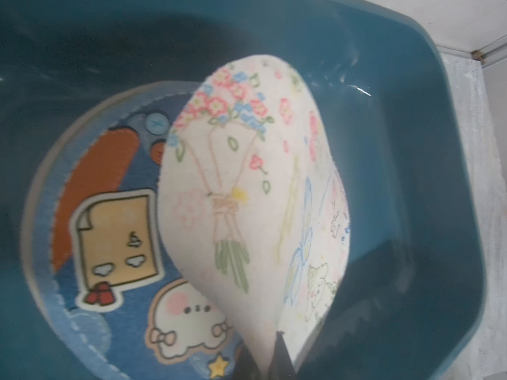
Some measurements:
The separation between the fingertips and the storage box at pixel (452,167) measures 0.219 m.
